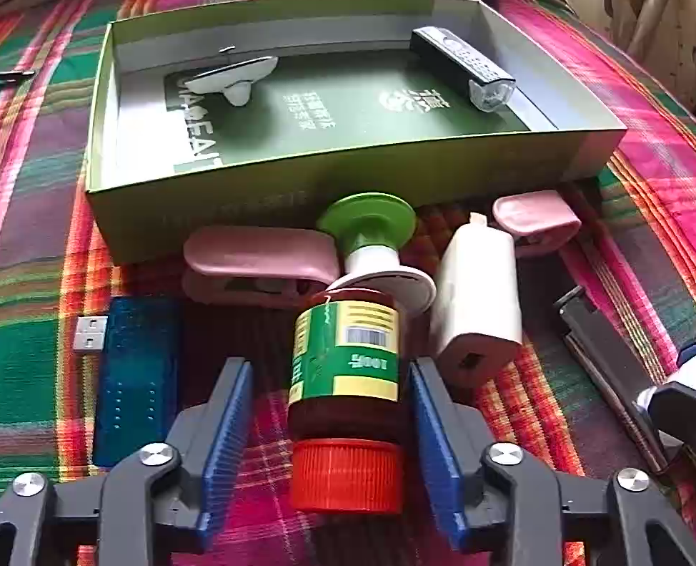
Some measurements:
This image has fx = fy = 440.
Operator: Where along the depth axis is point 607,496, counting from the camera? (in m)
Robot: Approximately 0.069 metres
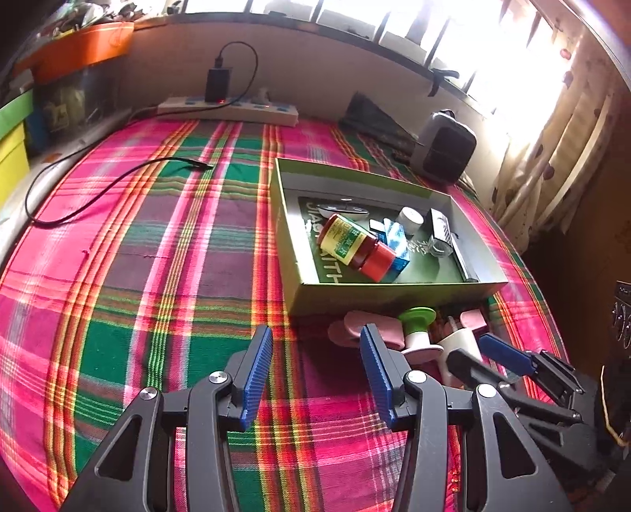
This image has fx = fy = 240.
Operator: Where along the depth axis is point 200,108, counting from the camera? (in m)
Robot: Approximately 0.308 metres
